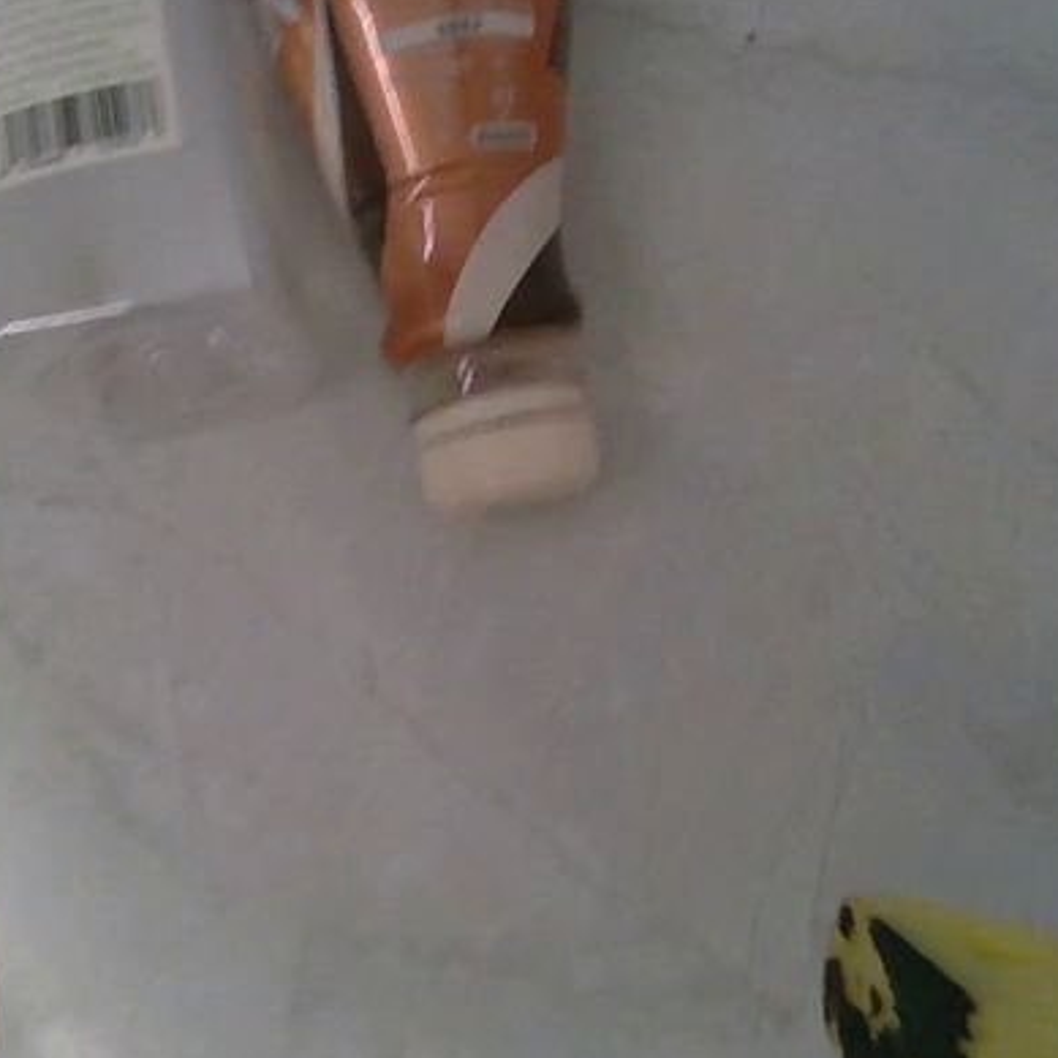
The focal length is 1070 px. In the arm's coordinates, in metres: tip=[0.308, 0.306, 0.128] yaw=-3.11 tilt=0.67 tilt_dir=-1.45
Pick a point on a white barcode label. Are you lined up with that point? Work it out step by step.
White barcode label: pixel (69, 61)
Where the gripper would land if lowered straight down: (445, 859)
Offset right in the image ≈ -0.057 m
Offset up in the image ≈ 0.131 m
Image right, in the arm's axes = (cos(yaw), sin(yaw)) = (cos(-3.11), sin(-3.11)) = (-1.000, -0.032)
Image up, in the arm's axes = (-sin(yaw), cos(yaw)) = (0.032, -1.000)
Move = offset right × image right + offset up × image up = -0.057 × (-1.000, -0.032) + 0.131 × (0.032, -1.000) = (0.061, -0.129) m
Goal = tip + move = (0.308, 0.306) + (0.061, -0.129) = (0.369, 0.177) m
Distance to move = √(0.061² + (-0.129)²) = 0.143 m
Lined up (within 0.02 m)? 0.143 ≥ 0.02, so no
